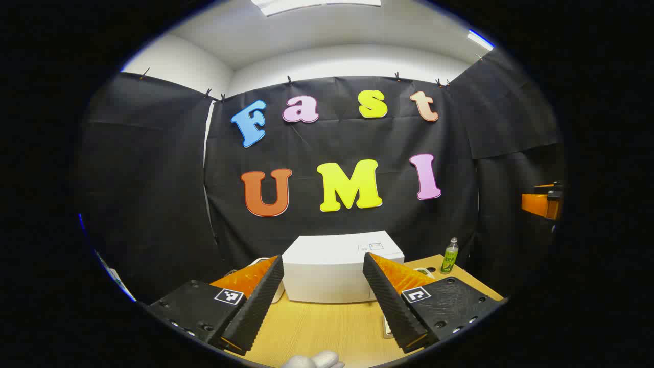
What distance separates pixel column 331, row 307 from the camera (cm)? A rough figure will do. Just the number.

42

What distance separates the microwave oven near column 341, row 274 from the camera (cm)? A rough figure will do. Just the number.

41

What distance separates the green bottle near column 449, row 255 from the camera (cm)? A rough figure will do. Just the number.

45

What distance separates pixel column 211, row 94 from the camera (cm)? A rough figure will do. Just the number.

83

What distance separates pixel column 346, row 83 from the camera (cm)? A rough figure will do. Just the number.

88

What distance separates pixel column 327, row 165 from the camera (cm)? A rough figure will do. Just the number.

86

